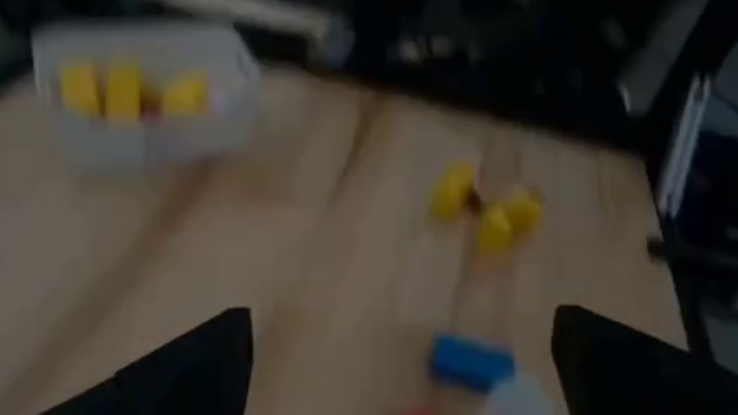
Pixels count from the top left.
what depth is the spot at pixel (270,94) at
66.3 centimetres
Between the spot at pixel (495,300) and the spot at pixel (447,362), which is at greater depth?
The spot at pixel (495,300)
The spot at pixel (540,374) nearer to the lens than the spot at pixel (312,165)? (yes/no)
Yes
